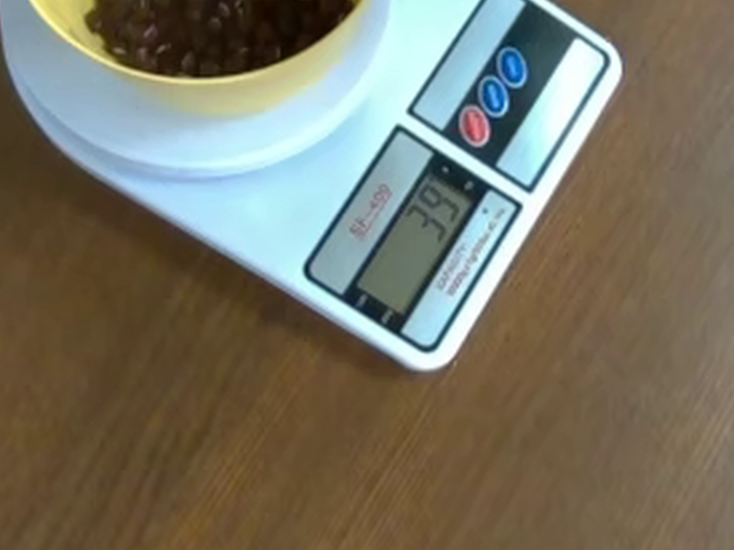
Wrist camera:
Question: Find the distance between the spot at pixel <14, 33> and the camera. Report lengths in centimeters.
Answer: 32.6

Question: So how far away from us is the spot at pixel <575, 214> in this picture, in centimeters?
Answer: 34.3

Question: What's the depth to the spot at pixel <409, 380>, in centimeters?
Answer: 32.5

